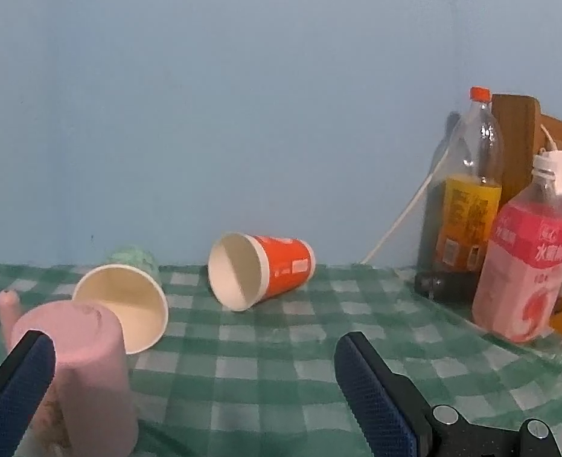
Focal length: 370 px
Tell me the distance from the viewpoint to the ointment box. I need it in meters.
The camera can't see the ointment box from here.
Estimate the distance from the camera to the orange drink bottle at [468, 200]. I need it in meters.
Around 0.439 meters.
